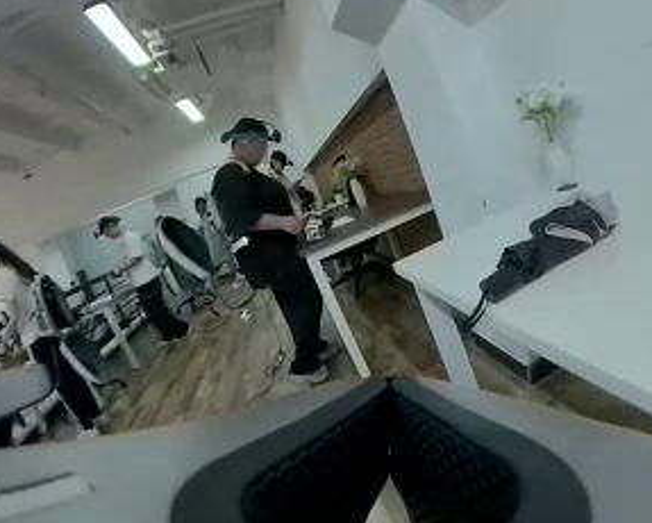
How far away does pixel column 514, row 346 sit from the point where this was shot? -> The camera is separated from pixel column 514, row 346 by 120.5 centimeters.
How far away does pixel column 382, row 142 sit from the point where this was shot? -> The camera is separated from pixel column 382, row 142 by 222.2 centimeters.
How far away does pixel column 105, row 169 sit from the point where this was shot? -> The camera is separated from pixel column 105, row 169 by 523.7 centimeters.
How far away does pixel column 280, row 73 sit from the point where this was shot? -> The camera is separated from pixel column 280, row 73 by 450.1 centimeters.
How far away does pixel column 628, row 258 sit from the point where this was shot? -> The camera is separated from pixel column 628, row 258 by 35.5 centimeters.
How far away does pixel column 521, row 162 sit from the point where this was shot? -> The camera is separated from pixel column 521, row 162 by 97.7 centimeters.
